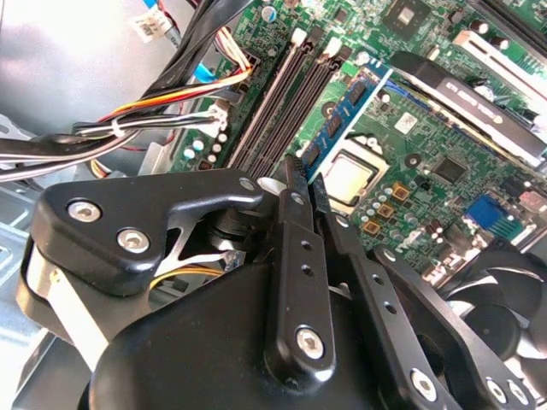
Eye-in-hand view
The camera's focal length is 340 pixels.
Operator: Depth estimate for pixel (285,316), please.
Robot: 69 mm
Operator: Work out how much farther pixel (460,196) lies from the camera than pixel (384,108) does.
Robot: 35 mm
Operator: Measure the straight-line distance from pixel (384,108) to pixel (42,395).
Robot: 294 mm
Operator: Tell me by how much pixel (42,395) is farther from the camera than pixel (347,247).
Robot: 101 mm
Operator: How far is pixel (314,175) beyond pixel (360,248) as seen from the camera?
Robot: 41 mm
